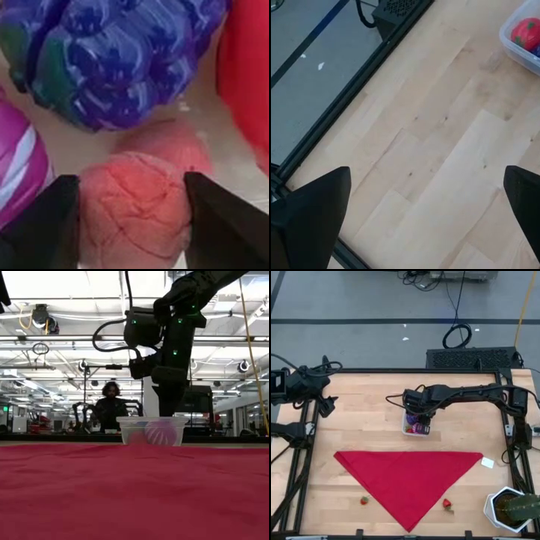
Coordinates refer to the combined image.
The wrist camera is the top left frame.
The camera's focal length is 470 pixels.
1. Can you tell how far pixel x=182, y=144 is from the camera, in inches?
about 4.9 inches
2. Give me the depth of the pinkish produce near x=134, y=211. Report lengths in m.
about 0.094 metres
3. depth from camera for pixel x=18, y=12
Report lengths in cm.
about 9.7 centimetres
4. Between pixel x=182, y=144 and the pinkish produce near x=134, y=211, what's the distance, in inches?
about 1.4 inches
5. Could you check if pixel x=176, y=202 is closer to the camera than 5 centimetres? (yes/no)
no
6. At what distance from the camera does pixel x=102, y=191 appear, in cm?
about 9.6 centimetres
